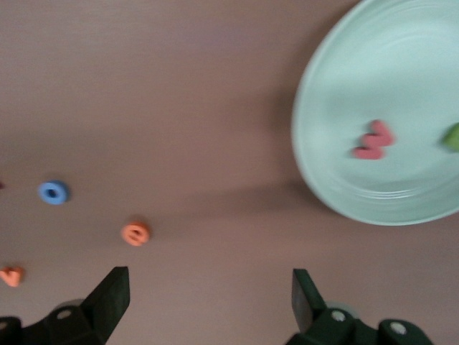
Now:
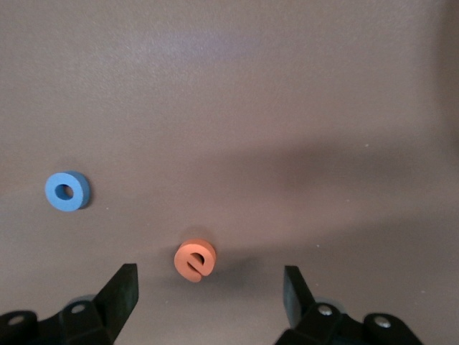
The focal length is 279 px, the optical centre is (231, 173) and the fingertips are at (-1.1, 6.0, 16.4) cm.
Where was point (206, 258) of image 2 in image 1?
[142, 233]
